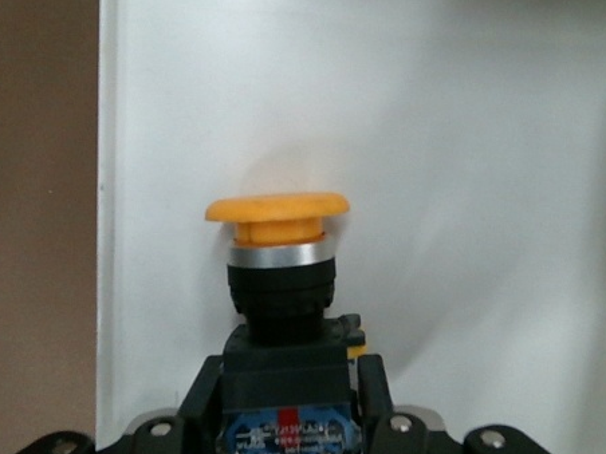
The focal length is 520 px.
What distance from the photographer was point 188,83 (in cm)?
15.4

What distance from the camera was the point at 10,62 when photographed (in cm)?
36.0

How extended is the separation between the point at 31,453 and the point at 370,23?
0.451ft

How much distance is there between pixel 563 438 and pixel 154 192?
160 millimetres

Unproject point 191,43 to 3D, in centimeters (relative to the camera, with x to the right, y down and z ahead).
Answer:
(-3.3, -5.4, 15.2)

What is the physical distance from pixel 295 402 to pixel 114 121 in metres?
0.095

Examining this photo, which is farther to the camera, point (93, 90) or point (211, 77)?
point (93, 90)

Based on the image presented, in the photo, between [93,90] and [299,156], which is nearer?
[299,156]

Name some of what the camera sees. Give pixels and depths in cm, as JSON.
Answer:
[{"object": "yellow button", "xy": [278, 256], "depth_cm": 13.0}]

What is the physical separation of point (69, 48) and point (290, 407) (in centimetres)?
32.4

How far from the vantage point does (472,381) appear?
175mm

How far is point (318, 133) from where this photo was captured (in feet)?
0.518

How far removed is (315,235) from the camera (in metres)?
0.136

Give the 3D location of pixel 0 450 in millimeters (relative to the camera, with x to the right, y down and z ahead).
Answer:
(-232, 172, 420)

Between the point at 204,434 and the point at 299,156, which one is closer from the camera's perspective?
the point at 204,434

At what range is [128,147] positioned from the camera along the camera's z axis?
0.157m

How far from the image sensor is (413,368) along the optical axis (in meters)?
0.174

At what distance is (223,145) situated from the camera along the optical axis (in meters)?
0.158
